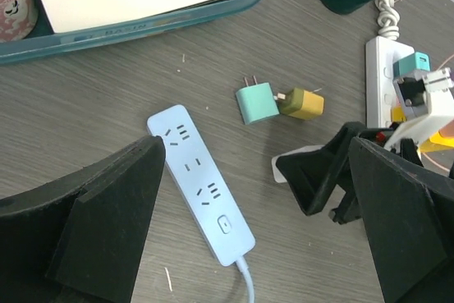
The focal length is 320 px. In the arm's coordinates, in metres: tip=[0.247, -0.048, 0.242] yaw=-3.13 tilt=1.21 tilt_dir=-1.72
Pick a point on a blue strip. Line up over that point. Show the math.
Blue strip: pixel (201, 184)
Spot straight below the gripper: (178, 180)
Gap right in the picture: about 0.023 m
Gap up in the picture: about -0.003 m
Picture right, in the arm's axes = (cos(yaw), sin(yaw)) = (cos(-3.13), sin(-3.13)) = (-1.000, -0.012)
Picture up, in the arm's axes = (-sin(yaw), cos(yaw)) = (0.012, -1.000)
Move = gap right * picture right + gap up * picture up = 0.023 * (-1.000, -0.012) + (-0.003) * (0.012, -1.000) = (-0.023, 0.003) m
Target = tip + move = (0.247, -0.048) + (-0.023, 0.003) = (0.224, -0.045) m
Distance to move = sqrt((-0.023)^2 + 0.003^2) = 0.023 m
Lined up before the move (within 0.02 m)? 0.023 >= 0.02, so no
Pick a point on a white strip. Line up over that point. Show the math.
White strip: pixel (380, 73)
Spot straight below the gripper: (178, 180)
Gap right in the picture: about 0.277 m
Gap up in the picture: about 0.161 m
Picture right, in the arm's axes = (cos(yaw), sin(yaw)) = (cos(-3.13), sin(-3.13)) = (-1.000, -0.012)
Picture up, in the arm's axes = (-sin(yaw), cos(yaw)) = (0.012, -1.000)
Move = gap right * picture right + gap up * picture up = 0.277 * (-1.000, -0.012) + 0.161 * (0.012, -1.000) = (-0.275, -0.164) m
Target = tip + move = (0.247, -0.048) + (-0.275, -0.164) = (-0.028, -0.212) m
Distance to move = sqrt((-0.275)^2 + (-0.164)^2) = 0.320 m
Lined up before the move (within 0.02 m)? 0.320 >= 0.02, so no
